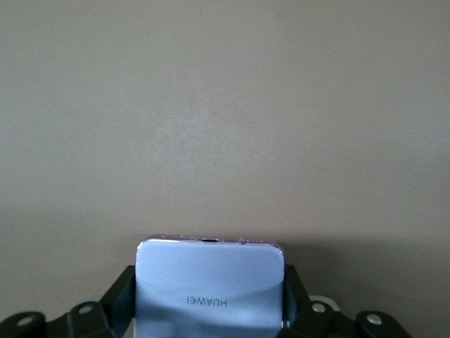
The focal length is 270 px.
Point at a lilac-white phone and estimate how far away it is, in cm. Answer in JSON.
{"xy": [204, 288], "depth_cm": 12.9}
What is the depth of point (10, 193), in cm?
17.6
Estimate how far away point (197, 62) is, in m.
0.173
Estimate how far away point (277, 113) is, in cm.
16.7
